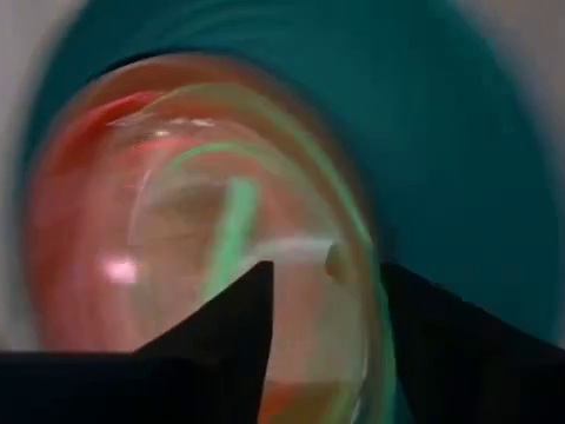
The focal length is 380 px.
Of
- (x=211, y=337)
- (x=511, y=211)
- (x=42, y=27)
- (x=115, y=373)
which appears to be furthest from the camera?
(x=42, y=27)

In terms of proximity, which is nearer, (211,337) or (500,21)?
(211,337)

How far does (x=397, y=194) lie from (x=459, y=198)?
23 mm

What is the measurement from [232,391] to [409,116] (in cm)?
12.1

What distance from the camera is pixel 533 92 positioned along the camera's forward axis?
5.42 inches

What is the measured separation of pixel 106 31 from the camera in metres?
0.190

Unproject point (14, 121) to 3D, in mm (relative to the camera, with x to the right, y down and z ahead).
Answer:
(-175, -59, 254)

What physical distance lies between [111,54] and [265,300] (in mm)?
162

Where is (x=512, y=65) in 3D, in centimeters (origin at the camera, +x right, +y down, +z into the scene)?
(8.7, -5.5, 14.0)

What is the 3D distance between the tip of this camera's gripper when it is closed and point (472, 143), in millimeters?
79

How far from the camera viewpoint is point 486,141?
0.453 ft

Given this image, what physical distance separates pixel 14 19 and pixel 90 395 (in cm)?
29.9

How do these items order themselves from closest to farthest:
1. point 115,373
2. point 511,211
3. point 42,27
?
point 115,373, point 511,211, point 42,27

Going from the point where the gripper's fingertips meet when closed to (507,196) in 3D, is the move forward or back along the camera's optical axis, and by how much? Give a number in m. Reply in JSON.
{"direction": "forward", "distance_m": 0.028}

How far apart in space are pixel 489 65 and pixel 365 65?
0.046 m

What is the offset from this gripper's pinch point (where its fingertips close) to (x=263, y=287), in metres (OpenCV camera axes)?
(-0.019, -0.003, -0.022)

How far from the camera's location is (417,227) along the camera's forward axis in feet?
0.484

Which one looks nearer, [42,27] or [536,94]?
[536,94]

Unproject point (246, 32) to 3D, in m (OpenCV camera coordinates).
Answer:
(-0.015, -0.077, 0.164)

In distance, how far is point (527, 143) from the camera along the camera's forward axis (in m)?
0.135

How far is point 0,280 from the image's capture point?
26.9 centimetres

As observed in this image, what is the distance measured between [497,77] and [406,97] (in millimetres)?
33

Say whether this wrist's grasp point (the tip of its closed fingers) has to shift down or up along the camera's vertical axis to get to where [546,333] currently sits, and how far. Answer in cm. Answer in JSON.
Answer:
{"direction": "down", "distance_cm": 2.4}

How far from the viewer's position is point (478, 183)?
139 millimetres

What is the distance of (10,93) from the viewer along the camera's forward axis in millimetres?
255

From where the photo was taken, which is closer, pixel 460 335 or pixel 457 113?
pixel 460 335

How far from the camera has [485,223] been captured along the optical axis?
0.451 ft
